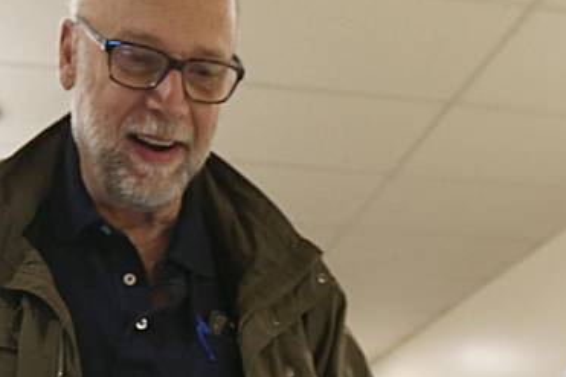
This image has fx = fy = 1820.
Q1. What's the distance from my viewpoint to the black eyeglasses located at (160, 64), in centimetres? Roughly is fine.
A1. Approx. 156 centimetres

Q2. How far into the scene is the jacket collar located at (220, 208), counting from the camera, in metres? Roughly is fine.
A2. Approx. 1.72 metres

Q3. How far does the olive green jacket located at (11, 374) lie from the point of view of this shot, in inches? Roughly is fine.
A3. Approx. 60 inches

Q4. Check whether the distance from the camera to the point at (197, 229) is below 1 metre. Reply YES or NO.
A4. NO

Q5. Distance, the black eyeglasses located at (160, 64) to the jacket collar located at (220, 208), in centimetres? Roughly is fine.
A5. Approx. 20 centimetres

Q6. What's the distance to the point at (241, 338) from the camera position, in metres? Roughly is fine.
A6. Approx. 1.60 metres

